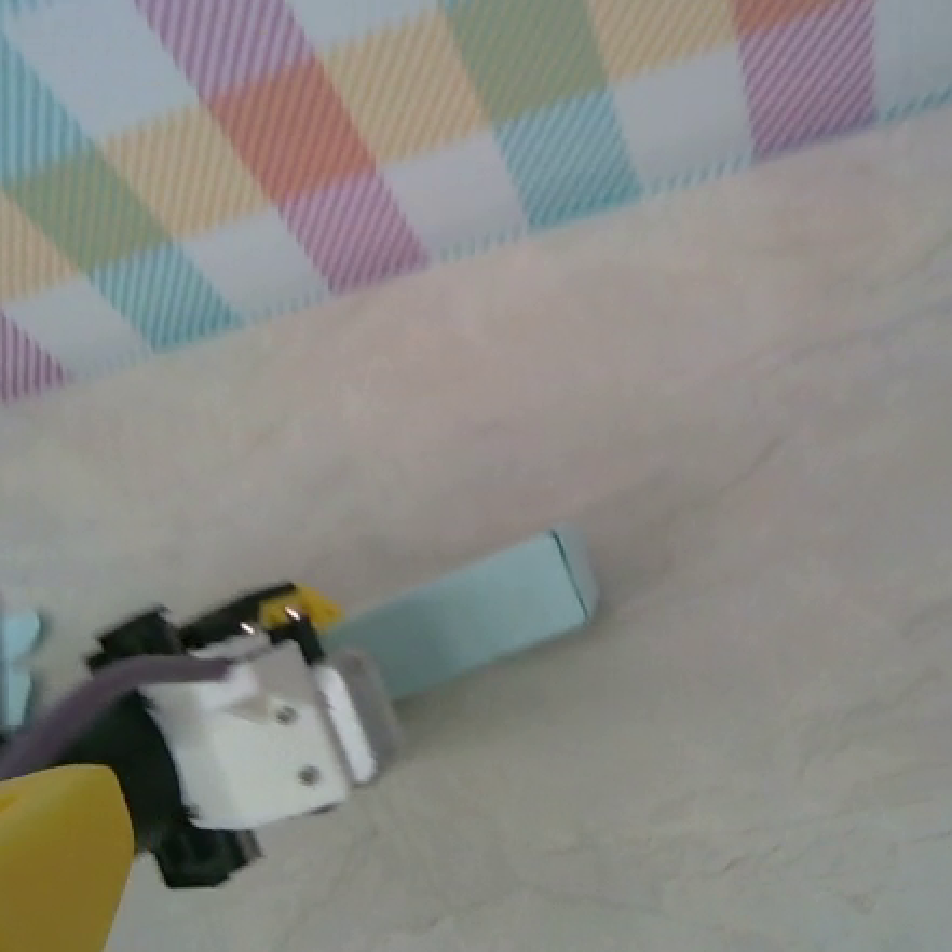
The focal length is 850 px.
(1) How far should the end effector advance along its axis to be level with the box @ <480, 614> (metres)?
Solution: 0.252 m.
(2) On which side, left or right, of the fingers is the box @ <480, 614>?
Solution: Hmm, left.
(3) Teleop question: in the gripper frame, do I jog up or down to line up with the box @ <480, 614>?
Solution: Go down.
